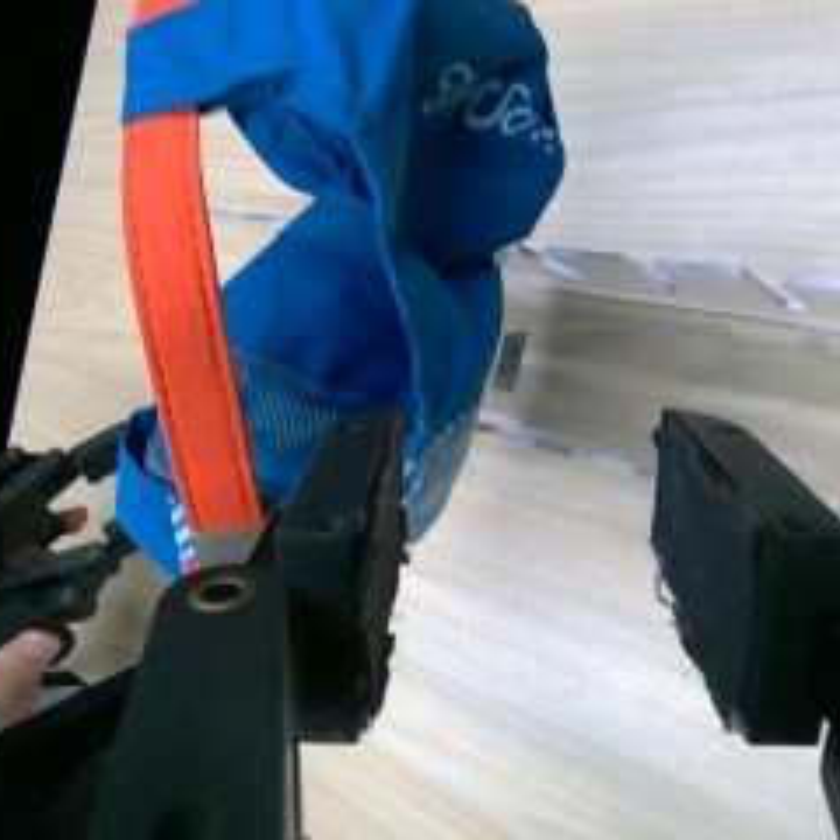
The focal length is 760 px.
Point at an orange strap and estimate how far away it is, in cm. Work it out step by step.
Position in the image: (176, 334)
Endpoints: (144, 347), (227, 333)
Size in the image = √((227 - 144)² + (347 - 333)²) = 84 px
Real size ≈ 1.6 cm
Depth = focal length · real size / size in the image = 760 · 1.6 / 84 = 14.5 cm
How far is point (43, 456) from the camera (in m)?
0.37
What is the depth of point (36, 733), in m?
0.06
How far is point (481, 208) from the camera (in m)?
0.19
